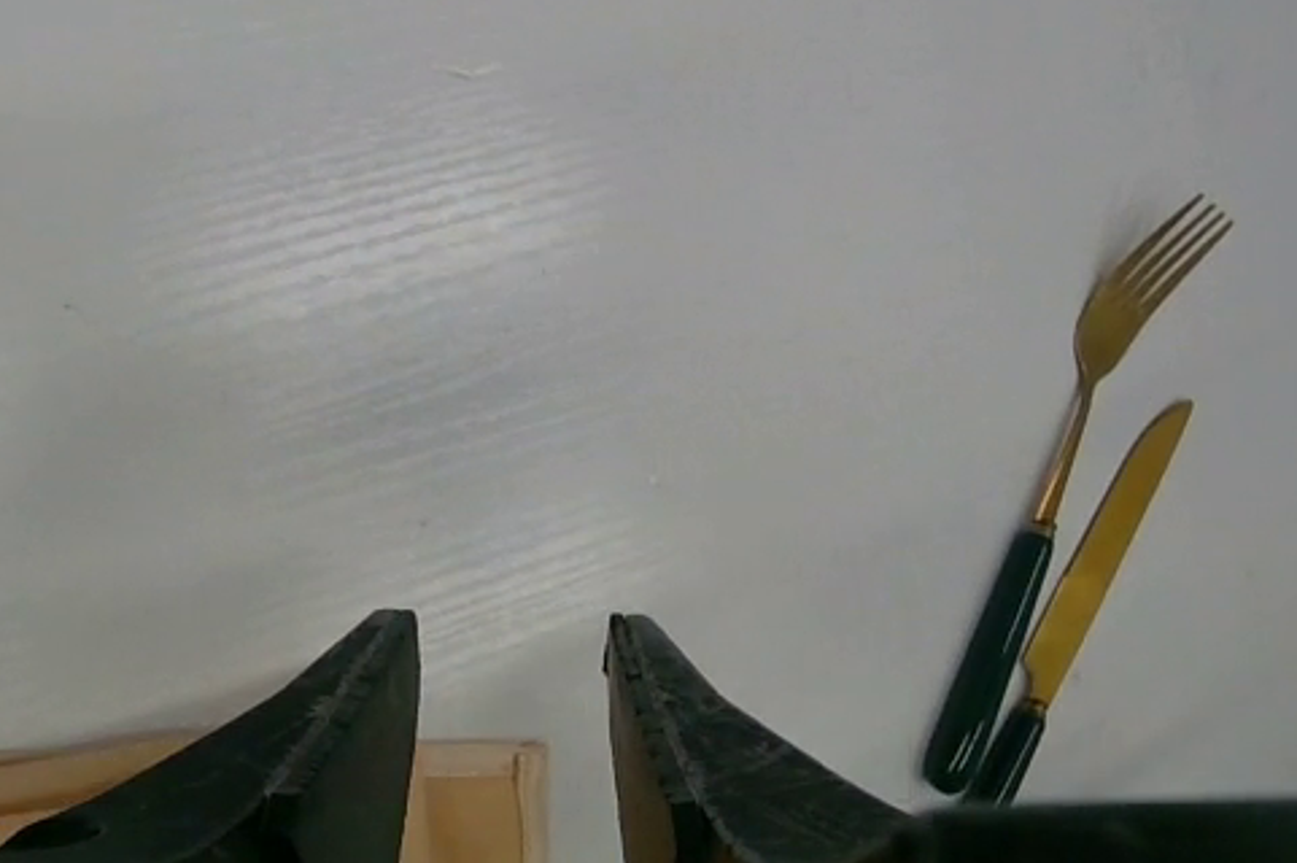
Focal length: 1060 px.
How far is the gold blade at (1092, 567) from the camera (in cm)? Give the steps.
Actual size ≈ 10.7 cm
Opposite edges: (1031, 692), (1175, 402)
Size in the image = √((1175 − 1031)² + (692 − 402)²) = 324 px
Depth = focal length × actual size ÷ size in the image = 1060 × 10.7 ÷ 324 = 35.0 cm
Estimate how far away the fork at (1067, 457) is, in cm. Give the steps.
Actual size ≈ 18.8 cm
Opposite edges: (925, 758), (1189, 199)
Size in the image = √((1189 − 925)² + (758 − 199)²) = 618 px
Depth = focal length × actual size ÷ size in the image = 1060 × 18.8 ÷ 618 = 32.2 cm
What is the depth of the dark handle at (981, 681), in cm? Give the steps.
Actual size ≈ 8.6 cm
Opposite edges: (939, 789), (1044, 526)
Size in the image = √((1044 − 939)² + (789 − 526)²) = 283 px
Depth = focal length × actual size ÷ size in the image = 1060 × 8.6 ÷ 283 = 32.2 cm
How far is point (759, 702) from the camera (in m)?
0.290
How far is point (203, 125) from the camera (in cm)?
20.7
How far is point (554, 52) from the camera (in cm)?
23.5
